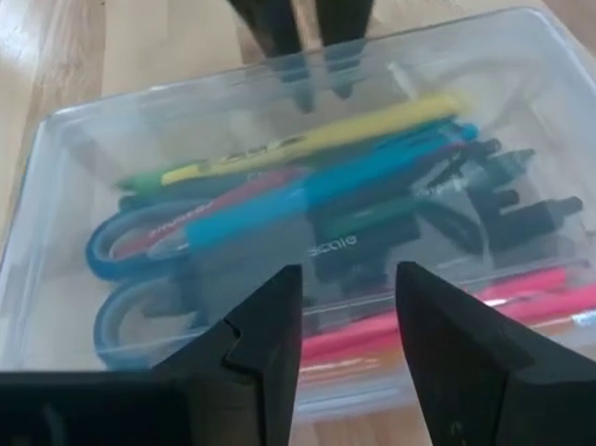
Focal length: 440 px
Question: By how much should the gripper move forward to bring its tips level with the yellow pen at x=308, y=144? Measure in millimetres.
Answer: It's 98 millimetres.

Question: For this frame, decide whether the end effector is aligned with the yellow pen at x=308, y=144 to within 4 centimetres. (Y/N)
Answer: Y.

